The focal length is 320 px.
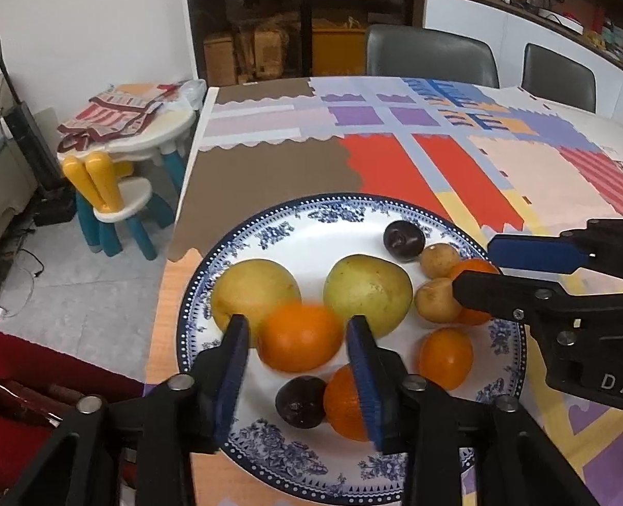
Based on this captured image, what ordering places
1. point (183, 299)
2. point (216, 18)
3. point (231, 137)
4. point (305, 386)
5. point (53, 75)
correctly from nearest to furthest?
point (305, 386) < point (183, 299) < point (231, 137) < point (216, 18) < point (53, 75)

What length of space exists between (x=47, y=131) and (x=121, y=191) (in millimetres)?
863

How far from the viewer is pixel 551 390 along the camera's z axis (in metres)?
0.15

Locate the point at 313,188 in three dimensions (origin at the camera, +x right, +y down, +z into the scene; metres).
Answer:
(0.002, -0.059, 0.286)

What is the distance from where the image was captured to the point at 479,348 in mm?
169

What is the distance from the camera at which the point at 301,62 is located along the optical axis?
3.419 ft

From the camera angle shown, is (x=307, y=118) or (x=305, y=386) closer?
(x=305, y=386)

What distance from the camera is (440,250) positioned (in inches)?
7.88

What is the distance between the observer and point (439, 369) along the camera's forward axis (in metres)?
0.14

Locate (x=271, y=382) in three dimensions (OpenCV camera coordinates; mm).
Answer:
(-21, 71, 162)

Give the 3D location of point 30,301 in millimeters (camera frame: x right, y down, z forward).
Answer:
(-1263, 232, 997)

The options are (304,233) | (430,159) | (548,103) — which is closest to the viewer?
(304,233)

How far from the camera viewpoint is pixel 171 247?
230 millimetres

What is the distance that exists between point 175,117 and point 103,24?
741 mm

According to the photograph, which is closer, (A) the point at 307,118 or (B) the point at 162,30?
(A) the point at 307,118

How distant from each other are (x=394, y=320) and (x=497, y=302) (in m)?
0.06

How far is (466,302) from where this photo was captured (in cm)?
13.7

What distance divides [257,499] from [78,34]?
1.77m

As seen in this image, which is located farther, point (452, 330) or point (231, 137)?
point (231, 137)

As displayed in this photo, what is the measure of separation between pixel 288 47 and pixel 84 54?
101.8 cm

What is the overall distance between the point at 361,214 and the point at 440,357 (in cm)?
13.3

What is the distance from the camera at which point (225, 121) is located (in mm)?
396

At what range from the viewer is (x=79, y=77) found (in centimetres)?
108.0
